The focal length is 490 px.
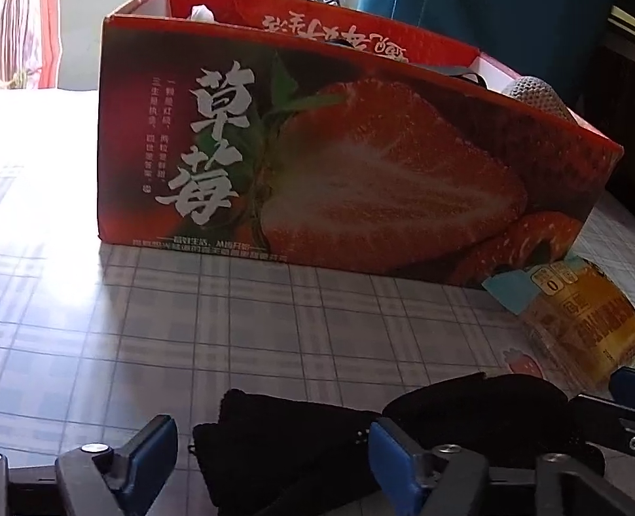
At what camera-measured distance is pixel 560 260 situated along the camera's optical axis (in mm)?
316

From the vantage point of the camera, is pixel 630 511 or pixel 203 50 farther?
pixel 203 50

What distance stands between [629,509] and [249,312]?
204mm

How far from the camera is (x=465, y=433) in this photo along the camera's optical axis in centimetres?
18.4

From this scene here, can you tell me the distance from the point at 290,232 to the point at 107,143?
0.11m

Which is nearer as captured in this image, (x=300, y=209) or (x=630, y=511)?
(x=630, y=511)

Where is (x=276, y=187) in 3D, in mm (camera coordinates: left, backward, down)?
(21, -254, -37)

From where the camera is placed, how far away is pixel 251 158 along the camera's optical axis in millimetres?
242

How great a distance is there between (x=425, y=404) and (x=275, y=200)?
0.433 feet

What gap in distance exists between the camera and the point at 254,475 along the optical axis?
0.15m

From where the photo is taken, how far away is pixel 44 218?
266 millimetres

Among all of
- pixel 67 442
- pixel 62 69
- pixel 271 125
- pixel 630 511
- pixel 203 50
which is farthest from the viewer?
pixel 62 69

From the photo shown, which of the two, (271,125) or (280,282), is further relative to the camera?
(280,282)

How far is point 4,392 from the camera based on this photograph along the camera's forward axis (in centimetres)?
16.8

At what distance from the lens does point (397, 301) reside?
28.9cm

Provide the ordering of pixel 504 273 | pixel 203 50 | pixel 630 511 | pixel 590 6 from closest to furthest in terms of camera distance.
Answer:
pixel 630 511
pixel 203 50
pixel 504 273
pixel 590 6

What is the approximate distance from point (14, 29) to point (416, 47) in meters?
0.66

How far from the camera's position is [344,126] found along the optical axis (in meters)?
0.24

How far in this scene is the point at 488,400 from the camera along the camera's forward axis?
7.47 inches

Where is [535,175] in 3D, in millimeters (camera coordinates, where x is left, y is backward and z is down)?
(-130, -269, -51)

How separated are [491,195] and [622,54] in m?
0.51

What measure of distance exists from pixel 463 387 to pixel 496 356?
93 millimetres

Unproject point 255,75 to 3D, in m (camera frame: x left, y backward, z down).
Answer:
(0.027, -0.216, -0.085)
